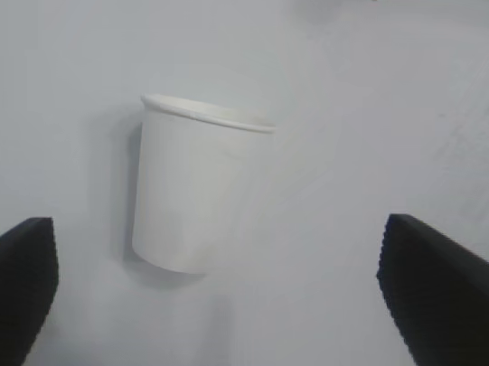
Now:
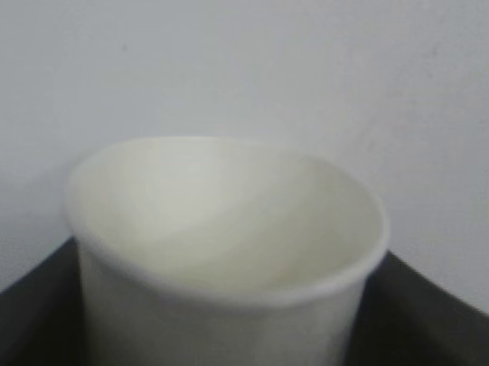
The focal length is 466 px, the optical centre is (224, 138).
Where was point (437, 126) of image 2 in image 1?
[317, 115]
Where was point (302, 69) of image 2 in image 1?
[263, 82]
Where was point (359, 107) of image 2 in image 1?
[285, 103]
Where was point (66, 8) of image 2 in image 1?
[155, 38]
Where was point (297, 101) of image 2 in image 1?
[259, 97]
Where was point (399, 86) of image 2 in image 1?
[303, 96]
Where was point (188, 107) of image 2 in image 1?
[208, 93]
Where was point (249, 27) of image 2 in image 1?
[241, 60]
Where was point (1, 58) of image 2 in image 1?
[116, 57]
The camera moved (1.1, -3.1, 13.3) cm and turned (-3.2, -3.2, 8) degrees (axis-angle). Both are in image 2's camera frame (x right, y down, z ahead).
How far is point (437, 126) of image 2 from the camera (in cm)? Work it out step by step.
In image 1: (317, 115)
Lens distortion: small
Corrected for the turn = (317, 115) rotated by (3.2, 3.2, -8) degrees = (339, 74)
Disparity in x = 339 - 437 = -98 px
Pixels from centre = 339 - 224 = 115 px
Depth = (focal length × move right - pixels from centre × move ahead) / disparity = (466 × 1.1 - 115 × 13.3) / (-98) = (512.6 - 1529.5) / (-98) = -1016.9 / (-98) = 10.4 cm
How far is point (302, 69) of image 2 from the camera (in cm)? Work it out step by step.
In image 1: (263, 82)
Lens distortion: small
Corrected for the turn = (263, 82) rotated by (3.2, 3.2, -8) degrees = (280, 48)
Disparity in x = 280 - 302 = -22 px
Pixels from centre = 280 - 224 = 56 px
Depth = (focal length × move right - pixels from centre × move ahead) / disparity = (466 × 1.1 - 56 × 13.3) / (-22) = (512.6 - 744.8) / (-22) = -232.2 / (-22) = 10.6 cm
